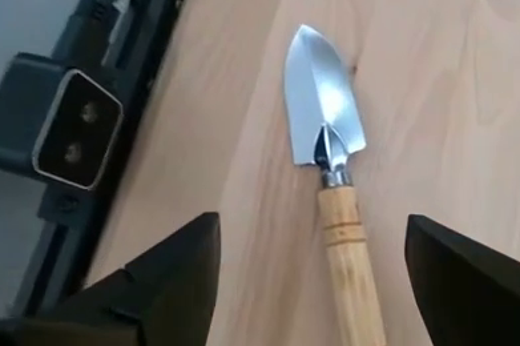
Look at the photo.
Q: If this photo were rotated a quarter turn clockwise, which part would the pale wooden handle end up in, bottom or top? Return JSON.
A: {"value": "bottom"}
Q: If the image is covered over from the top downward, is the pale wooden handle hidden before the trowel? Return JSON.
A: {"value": "no"}
